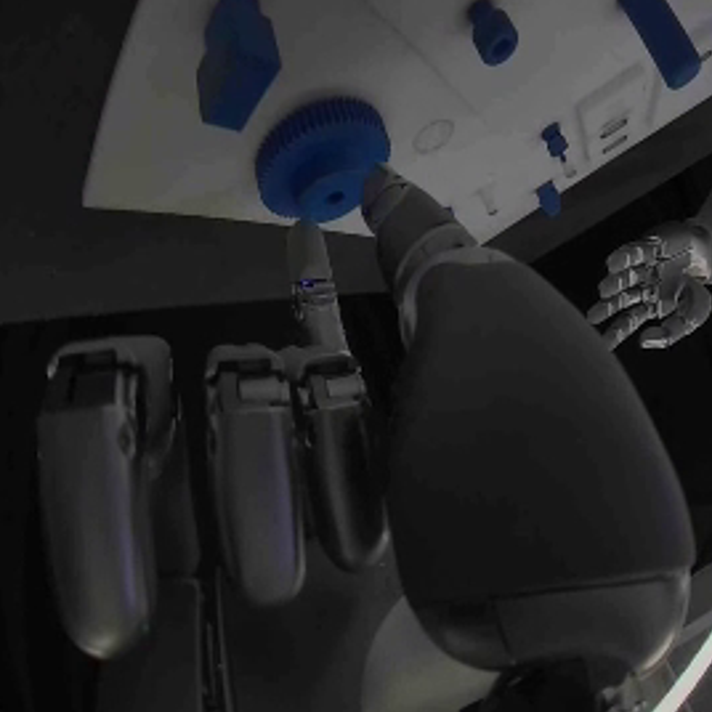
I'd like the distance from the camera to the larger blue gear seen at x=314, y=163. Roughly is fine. 14 cm.
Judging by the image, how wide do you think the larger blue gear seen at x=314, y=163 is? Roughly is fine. 5 cm.
